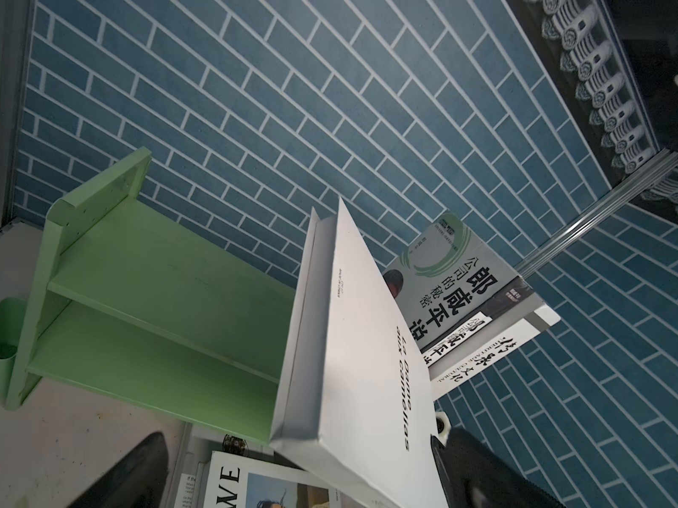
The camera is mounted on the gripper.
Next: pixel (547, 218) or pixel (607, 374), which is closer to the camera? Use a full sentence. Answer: Measured from the camera, the closer of pixel (547, 218) and pixel (607, 374) is pixel (607, 374).
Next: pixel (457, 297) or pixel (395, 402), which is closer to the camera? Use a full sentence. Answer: Measured from the camera, the closer of pixel (457, 297) and pixel (395, 402) is pixel (395, 402).
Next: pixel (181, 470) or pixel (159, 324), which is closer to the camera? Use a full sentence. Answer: Measured from the camera, the closer of pixel (181, 470) and pixel (159, 324) is pixel (159, 324).
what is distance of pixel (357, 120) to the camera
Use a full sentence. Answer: Seen from the camera, pixel (357, 120) lies at a depth of 609 mm.
